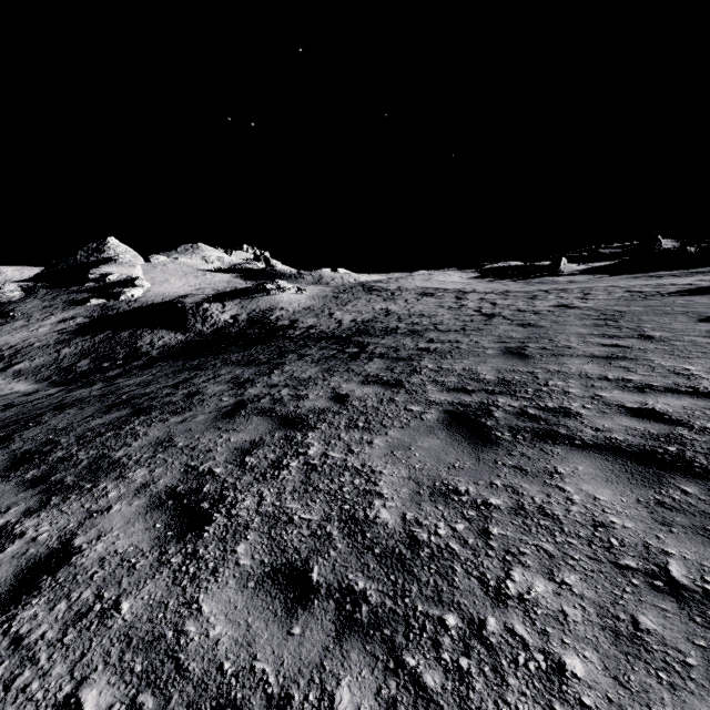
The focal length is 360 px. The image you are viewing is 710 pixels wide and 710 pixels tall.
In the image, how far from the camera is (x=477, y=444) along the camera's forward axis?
3762mm

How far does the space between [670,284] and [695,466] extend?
22509mm

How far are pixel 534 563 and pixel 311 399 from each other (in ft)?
14.8

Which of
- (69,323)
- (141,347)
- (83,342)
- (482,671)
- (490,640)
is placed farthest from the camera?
(69,323)

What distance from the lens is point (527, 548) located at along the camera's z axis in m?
2.26

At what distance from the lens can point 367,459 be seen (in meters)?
3.73

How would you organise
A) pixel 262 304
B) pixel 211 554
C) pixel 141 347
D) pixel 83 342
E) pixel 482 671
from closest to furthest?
pixel 482 671, pixel 211 554, pixel 141 347, pixel 83 342, pixel 262 304

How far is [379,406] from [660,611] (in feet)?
12.6

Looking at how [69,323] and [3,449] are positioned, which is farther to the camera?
[69,323]

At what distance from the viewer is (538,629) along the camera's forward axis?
5.72ft

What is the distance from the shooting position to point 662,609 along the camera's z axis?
1764 mm

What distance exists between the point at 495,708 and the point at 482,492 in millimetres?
1579

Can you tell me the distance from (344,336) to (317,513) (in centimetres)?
1227

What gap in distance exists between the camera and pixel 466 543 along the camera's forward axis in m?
2.38

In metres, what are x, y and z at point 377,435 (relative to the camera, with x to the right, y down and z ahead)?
(0.28, 0.98, 4.32)

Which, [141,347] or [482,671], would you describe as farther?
[141,347]

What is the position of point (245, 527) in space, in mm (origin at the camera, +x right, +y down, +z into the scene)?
(-880, 1389, 2859)

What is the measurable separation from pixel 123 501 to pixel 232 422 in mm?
2131

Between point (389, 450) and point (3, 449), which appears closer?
point (389, 450)

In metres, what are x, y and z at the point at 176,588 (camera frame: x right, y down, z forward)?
(-1.16, 1.52, 2.31)

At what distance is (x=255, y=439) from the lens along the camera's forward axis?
4.71 m

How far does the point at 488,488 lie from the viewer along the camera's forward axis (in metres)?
2.95

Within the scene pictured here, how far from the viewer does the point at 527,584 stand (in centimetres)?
200
